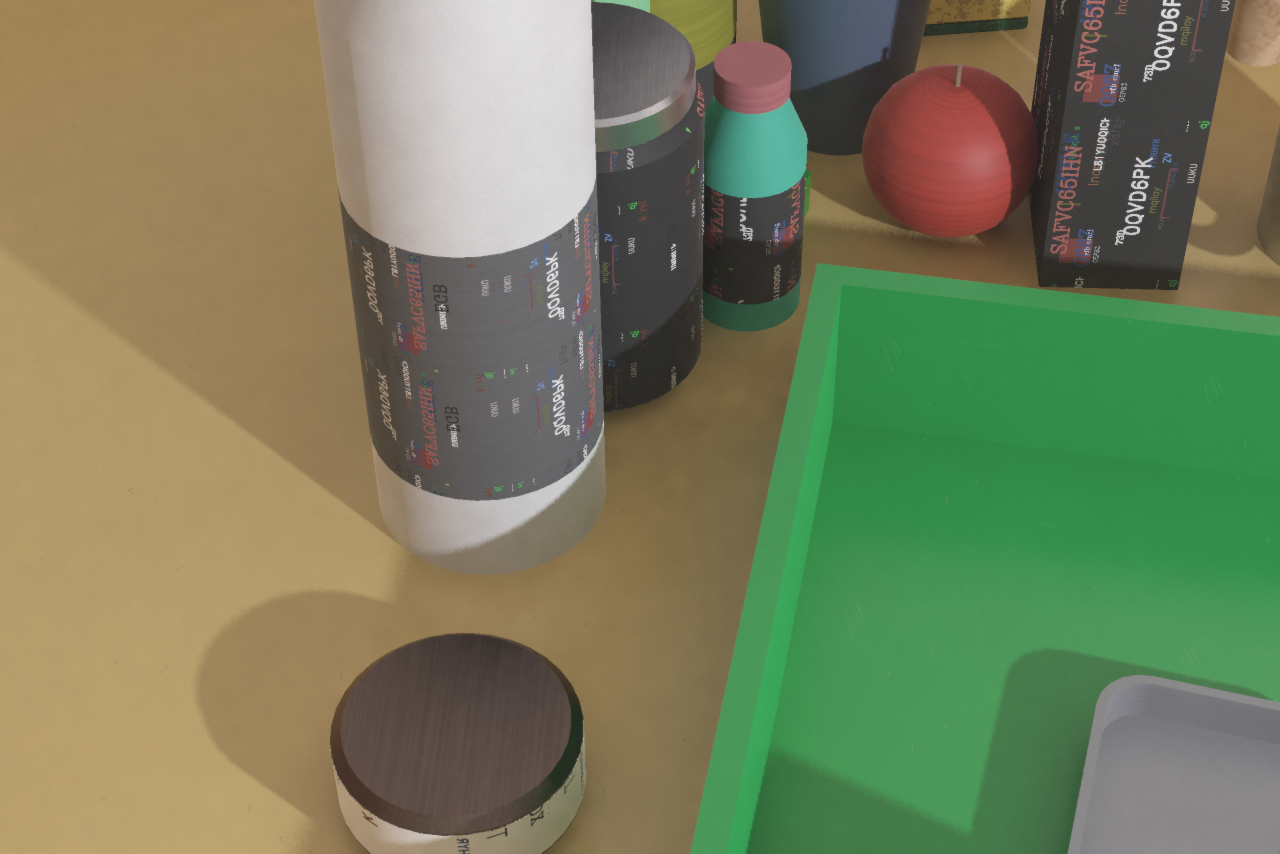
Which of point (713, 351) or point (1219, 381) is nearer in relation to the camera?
point (1219, 381)

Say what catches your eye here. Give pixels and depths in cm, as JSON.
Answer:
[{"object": "bottle", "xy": [752, 190], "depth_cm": 91.0}]

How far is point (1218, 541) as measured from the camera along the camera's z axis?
87.0 cm

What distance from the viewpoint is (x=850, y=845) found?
2.538 feet

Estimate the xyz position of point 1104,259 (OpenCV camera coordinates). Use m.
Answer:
(0.194, -0.070, 0.967)

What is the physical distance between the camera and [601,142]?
831 millimetres

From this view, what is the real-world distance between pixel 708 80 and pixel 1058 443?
9.75 inches

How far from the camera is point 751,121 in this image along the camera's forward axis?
0.896 meters

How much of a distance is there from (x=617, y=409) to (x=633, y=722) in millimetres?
153

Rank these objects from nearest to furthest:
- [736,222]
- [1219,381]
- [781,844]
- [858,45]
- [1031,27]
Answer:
[781,844]
[1219,381]
[736,222]
[858,45]
[1031,27]

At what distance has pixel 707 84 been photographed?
1037mm

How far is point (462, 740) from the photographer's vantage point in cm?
76.7

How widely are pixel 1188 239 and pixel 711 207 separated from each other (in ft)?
0.731

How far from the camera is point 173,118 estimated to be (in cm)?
107.1

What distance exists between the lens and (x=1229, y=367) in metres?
0.860

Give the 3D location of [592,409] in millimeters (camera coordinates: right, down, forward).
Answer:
(-17, -6, 843)

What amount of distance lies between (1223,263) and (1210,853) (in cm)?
31.3

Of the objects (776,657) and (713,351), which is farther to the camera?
(713,351)
